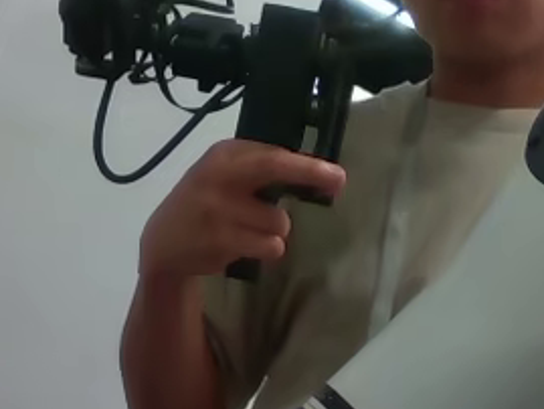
pixel column 433, row 191/pixel column 37, row 235 closer to camera = Pixel column 433, row 191
pixel column 45, row 399 depth estimate = 50.6 inches
pixel column 316, row 365 depth from viewpoint = 32.9 inches
pixel column 478, row 59 depth (from camera) = 34.0 inches
lens-to-pixel column 114, row 246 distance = 52.4 inches
